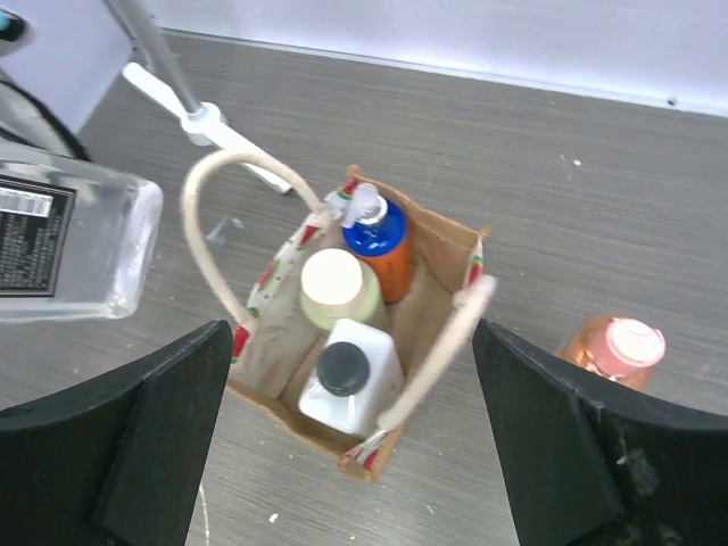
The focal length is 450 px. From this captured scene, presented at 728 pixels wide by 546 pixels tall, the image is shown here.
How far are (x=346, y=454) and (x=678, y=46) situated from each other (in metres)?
0.577

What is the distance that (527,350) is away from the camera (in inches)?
4.43

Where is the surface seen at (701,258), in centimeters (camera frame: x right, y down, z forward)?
(36.2, -2.0, 46.6)

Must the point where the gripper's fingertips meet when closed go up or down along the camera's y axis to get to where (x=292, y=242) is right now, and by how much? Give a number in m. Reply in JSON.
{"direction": "up", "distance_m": 0.047}

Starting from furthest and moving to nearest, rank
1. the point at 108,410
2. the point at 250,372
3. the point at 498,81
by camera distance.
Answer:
the point at 498,81 > the point at 250,372 > the point at 108,410

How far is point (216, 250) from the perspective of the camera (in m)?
0.559

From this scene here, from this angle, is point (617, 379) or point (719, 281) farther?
point (719, 281)

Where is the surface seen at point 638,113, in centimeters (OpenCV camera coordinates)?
(34.9, -20.5, 54.9)

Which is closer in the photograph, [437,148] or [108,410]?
[108,410]

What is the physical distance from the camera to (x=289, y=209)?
56.7 centimetres

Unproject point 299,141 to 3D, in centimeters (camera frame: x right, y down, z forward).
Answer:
(-7.9, -18.6, 60.8)

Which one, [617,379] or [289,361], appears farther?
[289,361]

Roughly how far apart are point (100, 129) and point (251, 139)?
254mm

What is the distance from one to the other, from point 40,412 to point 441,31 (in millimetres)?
648

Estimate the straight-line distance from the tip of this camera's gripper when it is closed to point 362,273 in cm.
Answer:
21.1

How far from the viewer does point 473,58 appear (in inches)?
24.08

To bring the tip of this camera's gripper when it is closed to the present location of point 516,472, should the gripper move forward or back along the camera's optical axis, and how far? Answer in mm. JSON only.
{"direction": "back", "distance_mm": 39}

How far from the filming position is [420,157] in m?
0.569

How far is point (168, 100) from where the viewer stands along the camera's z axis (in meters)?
0.650

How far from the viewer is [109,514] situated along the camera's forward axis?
8.0 cm

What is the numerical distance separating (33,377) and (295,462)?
34.2cm

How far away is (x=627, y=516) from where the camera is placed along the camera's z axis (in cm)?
6.7

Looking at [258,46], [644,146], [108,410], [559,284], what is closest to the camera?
[108,410]

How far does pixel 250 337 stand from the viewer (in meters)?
0.370

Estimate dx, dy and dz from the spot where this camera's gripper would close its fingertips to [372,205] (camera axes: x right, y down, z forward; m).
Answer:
(0.014, -0.074, 0.199)

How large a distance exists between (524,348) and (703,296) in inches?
17.99

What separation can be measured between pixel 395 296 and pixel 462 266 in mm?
96
